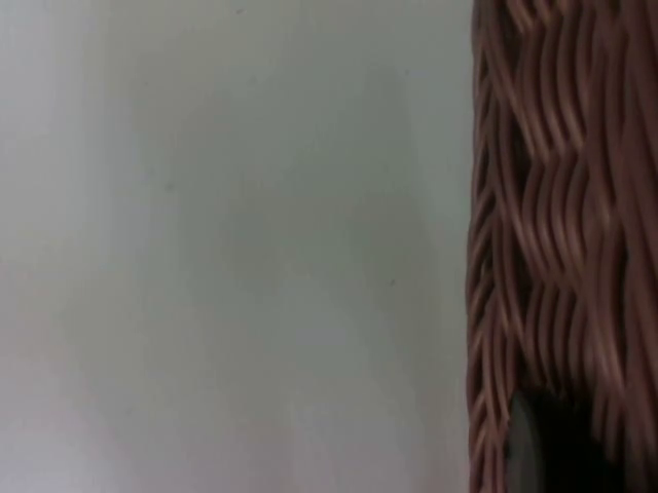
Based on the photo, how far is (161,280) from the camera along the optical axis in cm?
20.0

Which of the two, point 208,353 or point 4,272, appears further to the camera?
point 208,353

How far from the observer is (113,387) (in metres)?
0.194

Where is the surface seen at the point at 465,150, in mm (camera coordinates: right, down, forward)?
(52, -42, 249)

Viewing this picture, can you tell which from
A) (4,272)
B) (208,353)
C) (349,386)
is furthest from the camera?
(349,386)

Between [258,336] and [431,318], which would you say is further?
[431,318]

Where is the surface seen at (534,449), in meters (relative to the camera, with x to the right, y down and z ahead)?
(0.031, 0.029, 0.097)

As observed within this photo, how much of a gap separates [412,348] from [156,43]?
0.456 ft

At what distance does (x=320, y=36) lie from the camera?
0.738ft

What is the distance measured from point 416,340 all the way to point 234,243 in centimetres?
8.0

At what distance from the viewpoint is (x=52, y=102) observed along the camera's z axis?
188 mm

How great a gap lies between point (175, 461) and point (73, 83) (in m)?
0.121

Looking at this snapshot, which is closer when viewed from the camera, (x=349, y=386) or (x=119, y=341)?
(x=119, y=341)

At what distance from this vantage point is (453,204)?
247mm

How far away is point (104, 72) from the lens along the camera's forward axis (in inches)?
7.66

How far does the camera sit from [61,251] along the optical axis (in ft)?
0.618

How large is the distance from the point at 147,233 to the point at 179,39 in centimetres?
6.4

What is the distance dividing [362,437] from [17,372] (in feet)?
0.380

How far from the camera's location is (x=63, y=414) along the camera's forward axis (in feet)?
0.616

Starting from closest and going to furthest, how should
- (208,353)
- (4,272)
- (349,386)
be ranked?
(4,272), (208,353), (349,386)

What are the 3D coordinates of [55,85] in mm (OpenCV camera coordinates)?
(-82, -51, 188)

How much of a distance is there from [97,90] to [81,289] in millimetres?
60

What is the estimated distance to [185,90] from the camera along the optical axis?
8.06 inches
